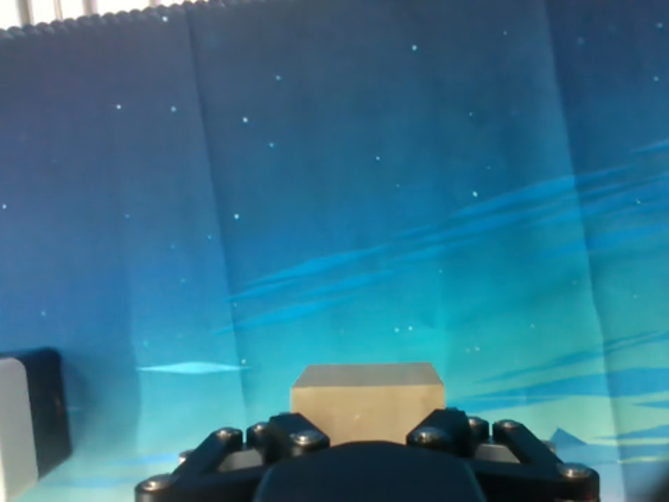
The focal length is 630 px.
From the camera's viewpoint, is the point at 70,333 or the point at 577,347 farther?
the point at 70,333

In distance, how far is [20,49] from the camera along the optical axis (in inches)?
15.63

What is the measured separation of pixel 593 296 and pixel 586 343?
0.029 meters

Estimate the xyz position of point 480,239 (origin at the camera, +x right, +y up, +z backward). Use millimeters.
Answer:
(89, 7, -378)

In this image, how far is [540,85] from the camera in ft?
1.222

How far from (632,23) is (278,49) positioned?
0.214 meters

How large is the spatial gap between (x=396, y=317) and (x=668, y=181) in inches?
7.21

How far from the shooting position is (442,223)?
0.380m

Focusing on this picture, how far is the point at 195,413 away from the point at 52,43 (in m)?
0.241

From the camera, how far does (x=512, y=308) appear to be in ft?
1.238

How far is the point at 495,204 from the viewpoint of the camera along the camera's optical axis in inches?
14.82

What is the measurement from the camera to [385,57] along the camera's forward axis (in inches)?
14.95

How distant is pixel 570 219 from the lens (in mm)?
373

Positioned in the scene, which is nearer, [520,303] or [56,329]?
[520,303]

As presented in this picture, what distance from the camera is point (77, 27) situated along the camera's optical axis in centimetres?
39.4

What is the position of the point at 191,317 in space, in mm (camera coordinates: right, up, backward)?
(-87, -41, -394)

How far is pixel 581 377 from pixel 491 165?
0.140 meters

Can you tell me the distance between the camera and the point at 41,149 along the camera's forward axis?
1.307ft

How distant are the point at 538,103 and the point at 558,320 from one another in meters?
0.131

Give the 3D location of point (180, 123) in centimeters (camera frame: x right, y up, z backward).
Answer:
(-9.3, 7.8, -39.1)

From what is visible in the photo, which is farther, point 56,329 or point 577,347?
point 56,329
